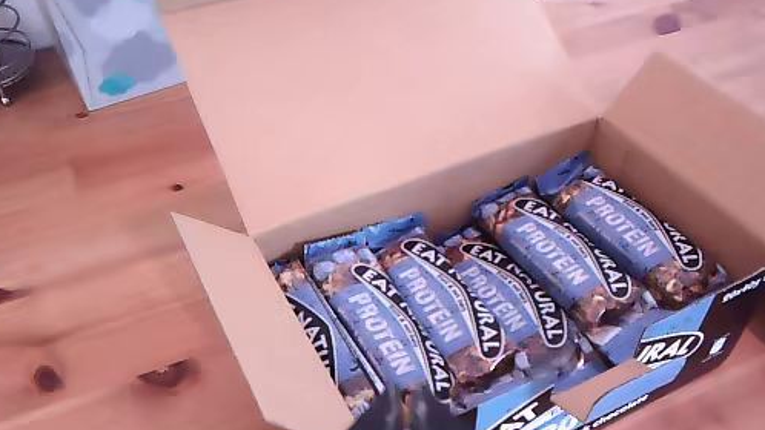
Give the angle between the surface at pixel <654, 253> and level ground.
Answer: About 9 deg
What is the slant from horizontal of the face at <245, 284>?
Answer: About 48 deg
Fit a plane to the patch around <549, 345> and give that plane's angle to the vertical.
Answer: About 85 deg
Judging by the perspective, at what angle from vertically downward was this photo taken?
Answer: About 47 deg
